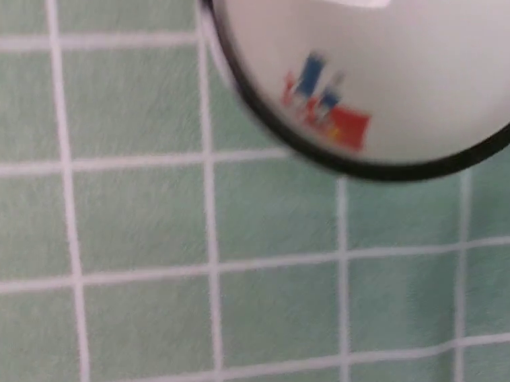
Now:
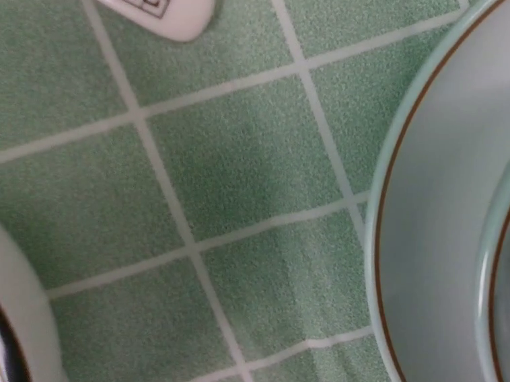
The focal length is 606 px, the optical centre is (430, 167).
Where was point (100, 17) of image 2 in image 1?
out of view
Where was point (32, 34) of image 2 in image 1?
out of view
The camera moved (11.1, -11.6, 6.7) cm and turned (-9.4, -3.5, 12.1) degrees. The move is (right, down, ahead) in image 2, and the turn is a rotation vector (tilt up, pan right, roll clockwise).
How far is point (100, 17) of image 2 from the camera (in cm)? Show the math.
In image 1: out of view, so can't triangulate
Depth by eye ≈ 14.8 cm
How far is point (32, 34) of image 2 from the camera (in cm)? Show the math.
In image 1: out of view, so can't triangulate
Depth by eye ≈ 14.7 cm
